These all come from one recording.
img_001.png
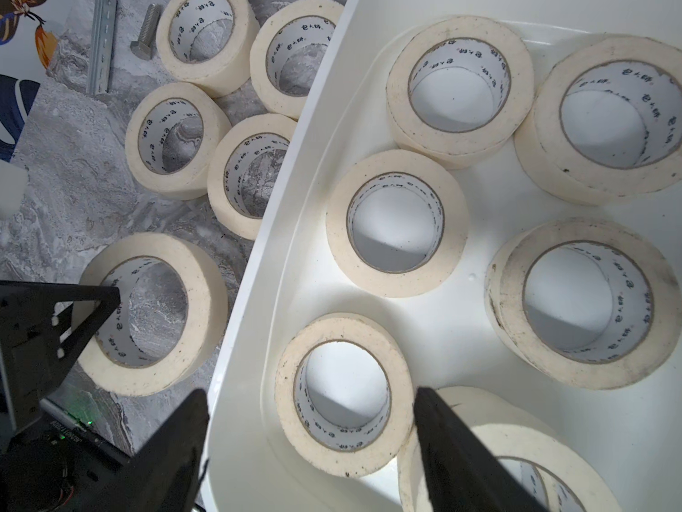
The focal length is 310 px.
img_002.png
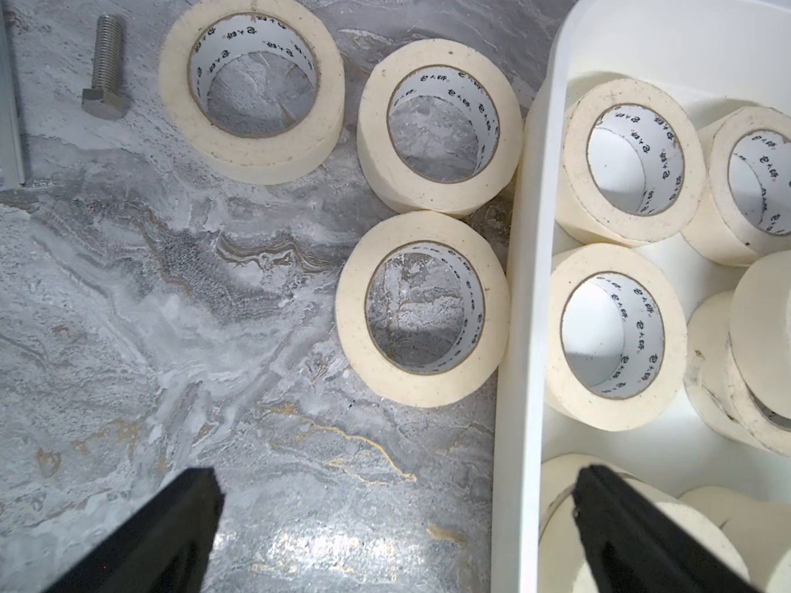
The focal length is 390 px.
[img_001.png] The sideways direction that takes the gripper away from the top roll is right.
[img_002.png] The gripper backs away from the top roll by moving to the right.
